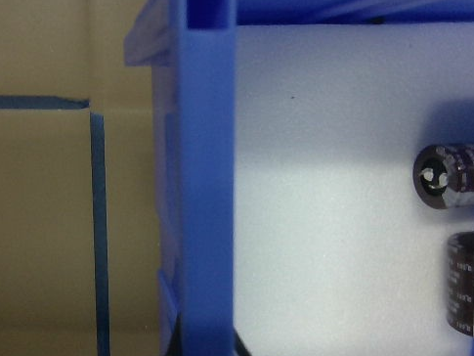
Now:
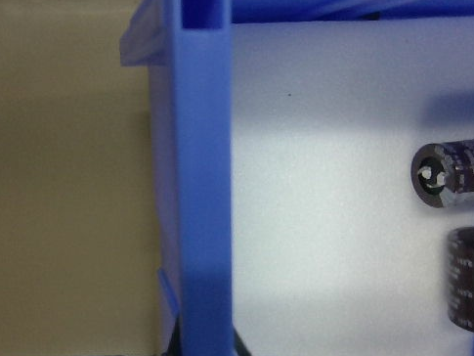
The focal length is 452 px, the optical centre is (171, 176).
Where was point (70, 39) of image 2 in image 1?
out of view
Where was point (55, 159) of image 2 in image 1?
out of view
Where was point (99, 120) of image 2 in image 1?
out of view
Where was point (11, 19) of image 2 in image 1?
out of view
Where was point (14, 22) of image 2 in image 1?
out of view
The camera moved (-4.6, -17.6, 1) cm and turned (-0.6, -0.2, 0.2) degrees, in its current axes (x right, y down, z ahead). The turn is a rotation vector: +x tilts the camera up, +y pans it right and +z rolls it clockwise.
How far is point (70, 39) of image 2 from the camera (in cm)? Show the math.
Same point in image 1: out of view, so can't triangulate
Depth ≈ 28.6 cm
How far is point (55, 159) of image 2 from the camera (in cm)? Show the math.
Same point in image 1: out of view, so can't triangulate
Depth ≈ 29.7 cm
